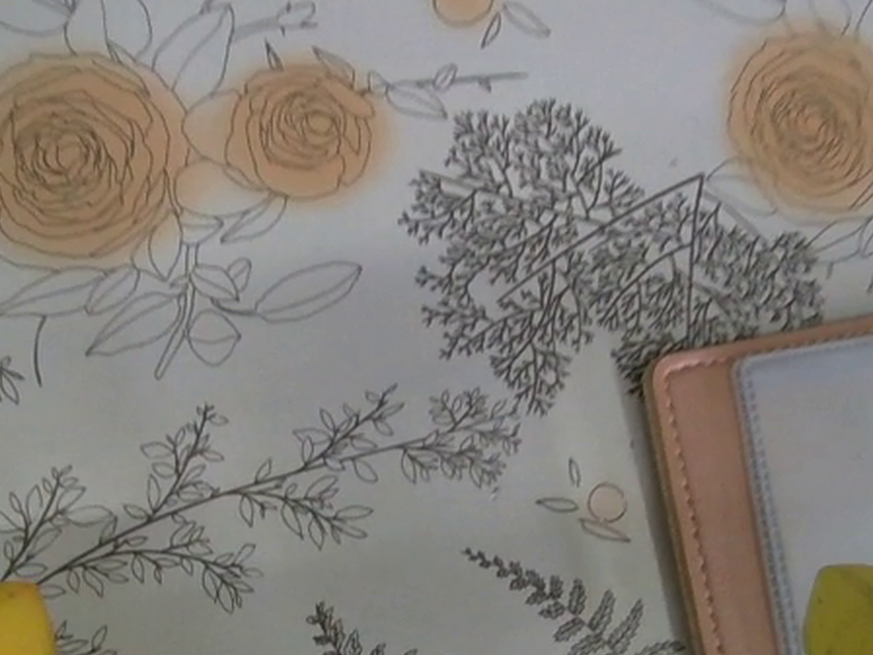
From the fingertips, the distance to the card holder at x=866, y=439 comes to 0.101 meters.
